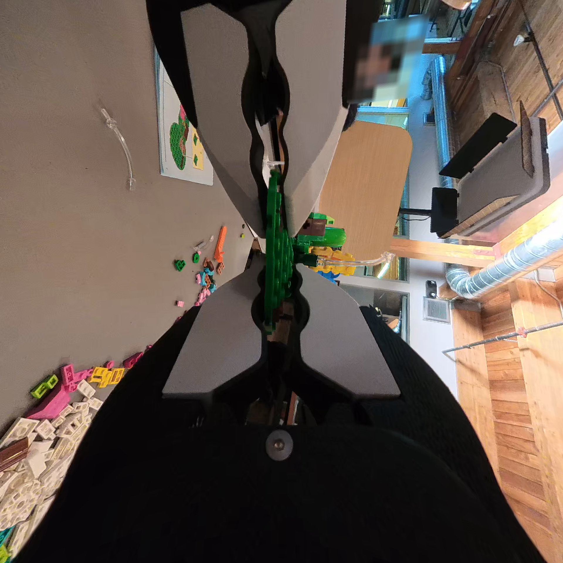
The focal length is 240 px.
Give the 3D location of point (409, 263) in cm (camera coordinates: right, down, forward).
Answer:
(231.2, -32.0, 426.6)

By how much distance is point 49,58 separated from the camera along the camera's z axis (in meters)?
0.163

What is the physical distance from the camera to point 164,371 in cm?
7.0

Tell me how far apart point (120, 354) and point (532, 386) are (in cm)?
341.5

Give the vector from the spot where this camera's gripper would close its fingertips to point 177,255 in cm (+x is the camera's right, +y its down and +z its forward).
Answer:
(-14.9, -3.0, 19.4)

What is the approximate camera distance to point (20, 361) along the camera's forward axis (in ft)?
0.571

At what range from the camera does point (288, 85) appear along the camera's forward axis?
92 mm

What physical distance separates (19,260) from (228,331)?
186mm

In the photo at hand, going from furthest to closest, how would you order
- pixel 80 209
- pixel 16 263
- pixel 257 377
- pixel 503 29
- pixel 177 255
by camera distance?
1. pixel 503 29
2. pixel 177 255
3. pixel 80 209
4. pixel 16 263
5. pixel 257 377

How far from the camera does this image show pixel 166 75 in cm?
26.4

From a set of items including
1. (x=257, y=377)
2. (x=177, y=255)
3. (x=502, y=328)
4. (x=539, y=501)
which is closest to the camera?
(x=257, y=377)

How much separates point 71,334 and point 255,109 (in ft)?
0.769

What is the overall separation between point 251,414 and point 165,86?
7.888ft

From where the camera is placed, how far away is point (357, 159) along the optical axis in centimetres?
57.4

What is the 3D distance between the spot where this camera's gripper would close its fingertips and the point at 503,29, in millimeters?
7149

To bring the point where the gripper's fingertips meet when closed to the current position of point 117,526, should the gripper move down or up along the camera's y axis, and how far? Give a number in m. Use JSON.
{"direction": "down", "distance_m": 0.049}

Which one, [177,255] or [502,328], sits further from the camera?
[502,328]

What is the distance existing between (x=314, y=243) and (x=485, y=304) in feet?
15.410

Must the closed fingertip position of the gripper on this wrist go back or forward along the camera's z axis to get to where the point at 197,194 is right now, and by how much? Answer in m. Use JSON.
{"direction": "forward", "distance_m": 0.220}

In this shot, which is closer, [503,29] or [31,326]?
[31,326]

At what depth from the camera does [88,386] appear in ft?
0.741

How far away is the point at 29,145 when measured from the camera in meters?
0.161

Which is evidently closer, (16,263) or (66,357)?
(16,263)

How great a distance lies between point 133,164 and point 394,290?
4.451 meters

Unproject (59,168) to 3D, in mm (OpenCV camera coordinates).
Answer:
(-169, -86, 179)

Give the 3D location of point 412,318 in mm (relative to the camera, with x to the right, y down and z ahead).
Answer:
(2177, 610, 3918)
